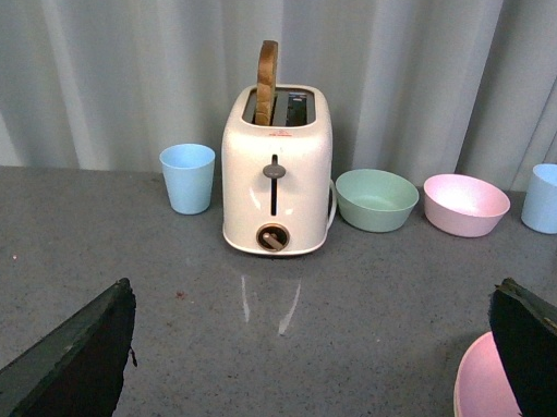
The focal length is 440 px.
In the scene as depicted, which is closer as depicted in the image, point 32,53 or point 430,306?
point 430,306

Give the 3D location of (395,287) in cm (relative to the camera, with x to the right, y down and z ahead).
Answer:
(14.0, 9.6, 52.7)

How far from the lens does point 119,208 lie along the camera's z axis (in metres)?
0.65

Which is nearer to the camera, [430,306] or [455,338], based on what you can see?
[455,338]

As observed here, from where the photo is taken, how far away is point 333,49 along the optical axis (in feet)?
2.16

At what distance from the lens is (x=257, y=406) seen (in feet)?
1.25

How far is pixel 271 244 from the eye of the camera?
1.713 feet

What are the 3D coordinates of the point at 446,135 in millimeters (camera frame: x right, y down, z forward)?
(263, -114, 683)

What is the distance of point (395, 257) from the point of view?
0.58 metres

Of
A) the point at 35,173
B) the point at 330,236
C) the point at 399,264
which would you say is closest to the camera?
the point at 399,264

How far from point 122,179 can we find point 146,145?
0.230 feet

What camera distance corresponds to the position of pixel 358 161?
728 millimetres

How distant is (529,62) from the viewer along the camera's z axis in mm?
617

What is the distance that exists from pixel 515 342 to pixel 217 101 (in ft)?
2.18

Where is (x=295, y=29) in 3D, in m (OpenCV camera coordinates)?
(0.025, -0.261, 0.633)

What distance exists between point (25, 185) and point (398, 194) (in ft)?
1.95

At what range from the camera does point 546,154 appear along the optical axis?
70.5 cm

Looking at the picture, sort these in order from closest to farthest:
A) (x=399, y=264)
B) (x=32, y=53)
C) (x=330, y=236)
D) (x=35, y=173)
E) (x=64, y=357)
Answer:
(x=64, y=357) → (x=399, y=264) → (x=330, y=236) → (x=32, y=53) → (x=35, y=173)

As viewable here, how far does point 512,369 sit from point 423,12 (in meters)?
0.63

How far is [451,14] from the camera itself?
595 millimetres

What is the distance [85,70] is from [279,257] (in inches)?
16.01

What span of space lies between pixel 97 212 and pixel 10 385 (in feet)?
2.01

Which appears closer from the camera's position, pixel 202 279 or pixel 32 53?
pixel 202 279
